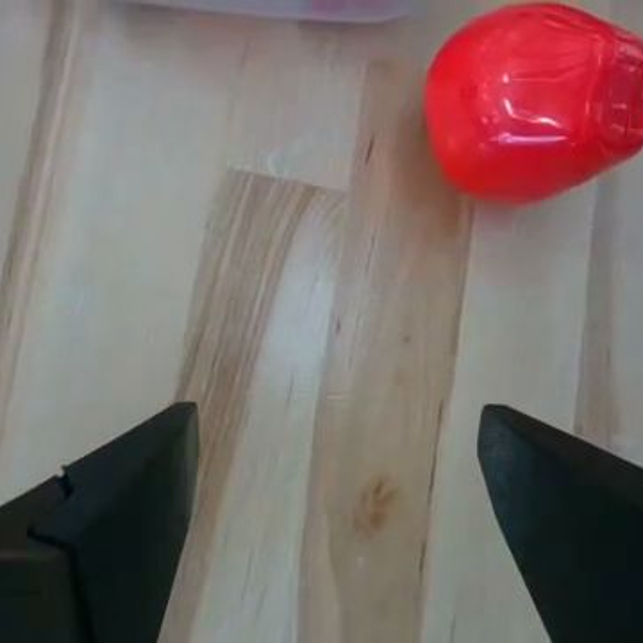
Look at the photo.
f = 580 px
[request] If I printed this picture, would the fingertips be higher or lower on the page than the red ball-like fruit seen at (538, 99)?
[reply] lower
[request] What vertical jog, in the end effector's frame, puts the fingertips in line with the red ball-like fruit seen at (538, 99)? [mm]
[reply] 61 mm up
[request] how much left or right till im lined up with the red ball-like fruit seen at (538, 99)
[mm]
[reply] 55 mm to the right
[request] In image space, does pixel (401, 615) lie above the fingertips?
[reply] no
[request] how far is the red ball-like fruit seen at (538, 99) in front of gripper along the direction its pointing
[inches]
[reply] 2.6 in
